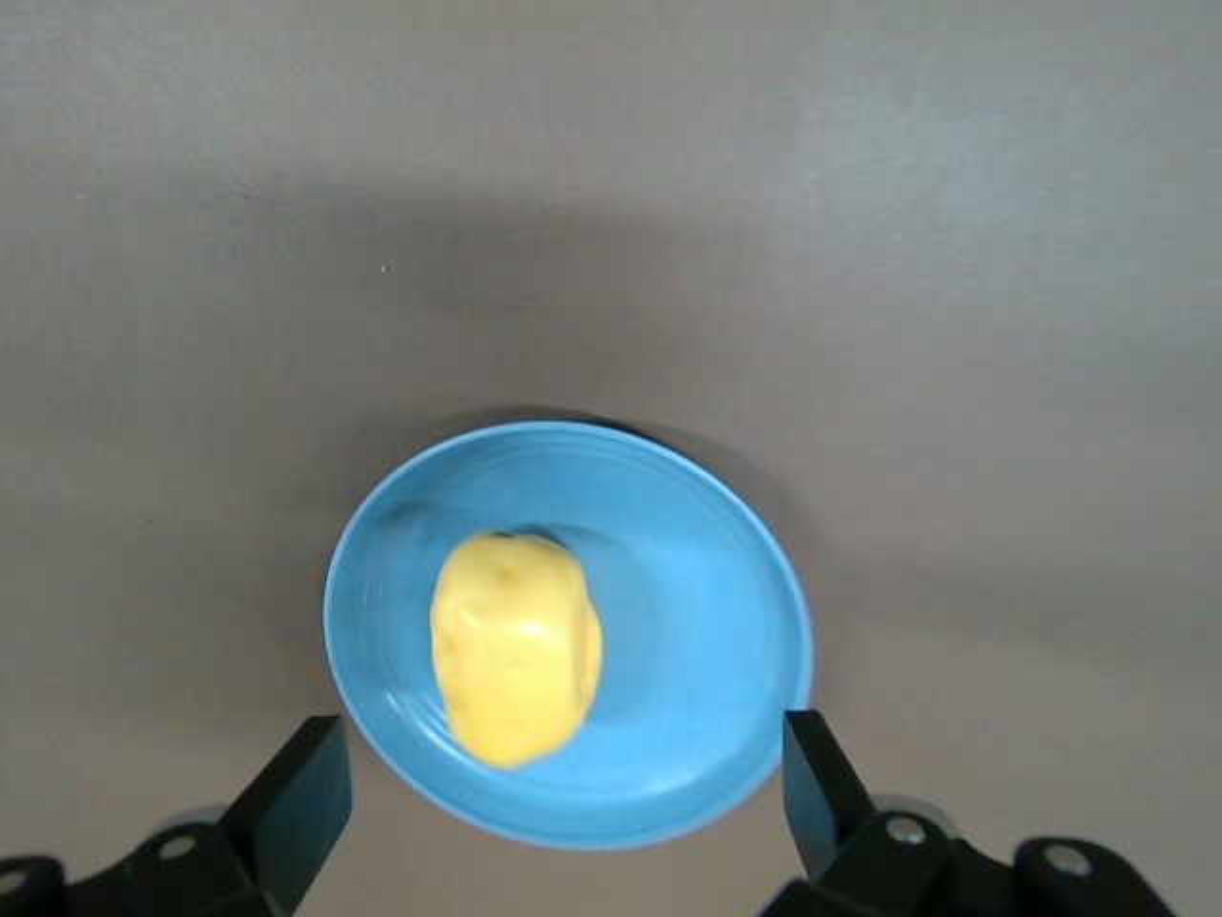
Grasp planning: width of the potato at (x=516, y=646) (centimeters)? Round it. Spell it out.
seven centimetres
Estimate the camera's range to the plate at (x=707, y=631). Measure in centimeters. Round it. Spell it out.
thirty-one centimetres
